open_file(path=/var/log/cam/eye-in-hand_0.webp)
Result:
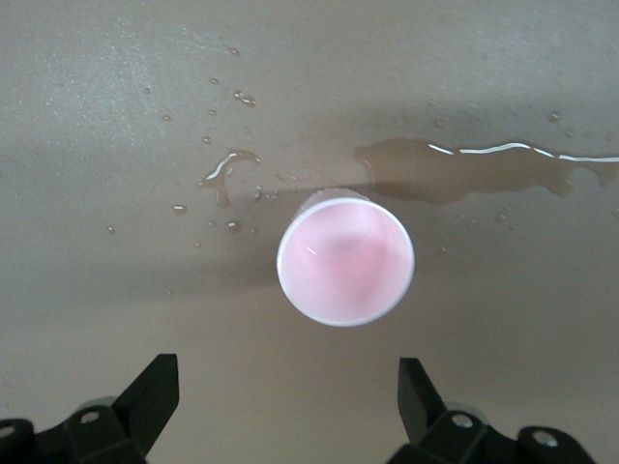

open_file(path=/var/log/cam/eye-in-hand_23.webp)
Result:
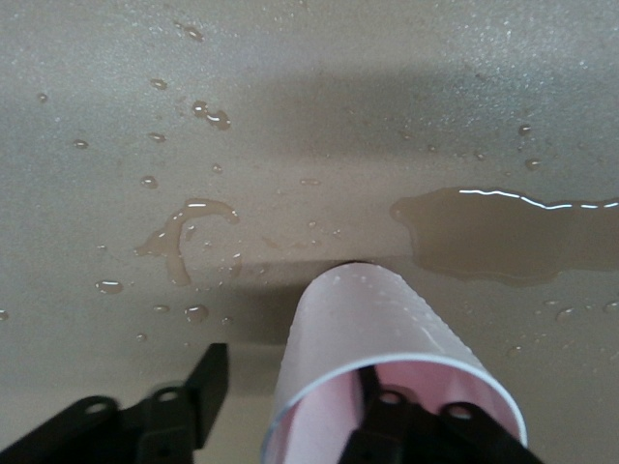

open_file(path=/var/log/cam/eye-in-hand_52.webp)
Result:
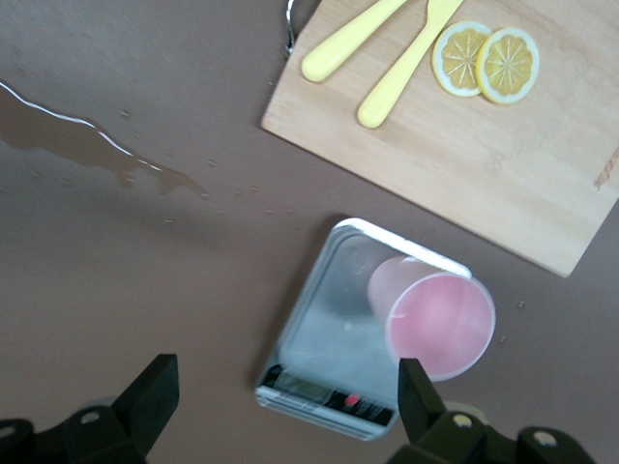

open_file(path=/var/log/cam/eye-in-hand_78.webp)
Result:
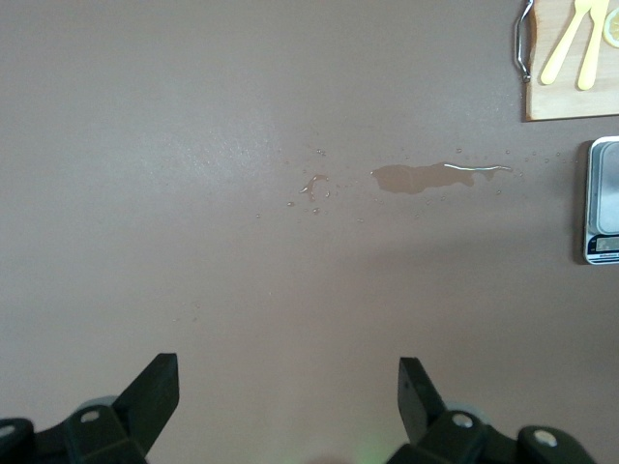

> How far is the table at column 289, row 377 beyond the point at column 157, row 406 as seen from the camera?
The table at column 289, row 377 sits 53.8 cm further back.
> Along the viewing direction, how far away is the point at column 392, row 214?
About 61.8 cm.
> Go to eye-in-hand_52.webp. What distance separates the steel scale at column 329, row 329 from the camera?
Around 33.4 cm.
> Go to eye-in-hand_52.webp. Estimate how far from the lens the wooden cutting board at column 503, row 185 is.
Approximately 34.2 cm.
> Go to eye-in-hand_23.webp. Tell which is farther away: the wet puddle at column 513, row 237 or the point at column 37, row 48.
The wet puddle at column 513, row 237 is the more distant one.
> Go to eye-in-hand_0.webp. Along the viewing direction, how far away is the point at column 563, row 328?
Somewhere near 32.6 cm.
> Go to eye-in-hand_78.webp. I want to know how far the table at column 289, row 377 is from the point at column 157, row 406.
Approximately 57.2 cm.
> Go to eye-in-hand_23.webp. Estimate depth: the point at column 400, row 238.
17.4 cm from the camera.
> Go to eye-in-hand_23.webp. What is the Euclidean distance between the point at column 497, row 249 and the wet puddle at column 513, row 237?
~0.9 cm
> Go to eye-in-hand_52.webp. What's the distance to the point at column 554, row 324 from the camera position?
It's 40.1 cm away.
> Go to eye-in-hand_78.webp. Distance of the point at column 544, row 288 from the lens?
Depth: 63.9 cm.
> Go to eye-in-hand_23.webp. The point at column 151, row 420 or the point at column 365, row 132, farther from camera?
The point at column 365, row 132 is further.
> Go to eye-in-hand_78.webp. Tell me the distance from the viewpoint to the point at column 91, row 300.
Maybe 64.7 cm.
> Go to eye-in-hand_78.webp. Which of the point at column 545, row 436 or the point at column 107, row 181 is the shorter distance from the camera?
The closer one is the point at column 545, row 436.
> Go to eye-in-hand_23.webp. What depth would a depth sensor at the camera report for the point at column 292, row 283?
Approximately 18.1 cm.
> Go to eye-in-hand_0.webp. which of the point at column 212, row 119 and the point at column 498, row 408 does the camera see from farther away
I'd go with the point at column 498, row 408.
